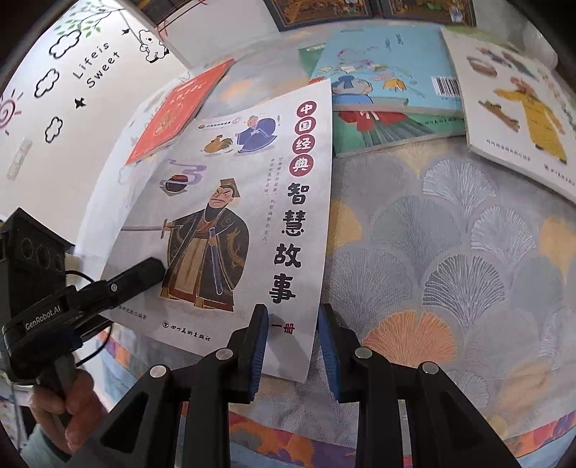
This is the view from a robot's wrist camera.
the white storybook at x=230, y=215 distance from lens = 160 mm.
Euclidean distance the blue book at x=389, y=80 to the white storybook at x=230, y=215 = 179 mm.
camera range to the surface at x=172, y=350 = 155 mm.
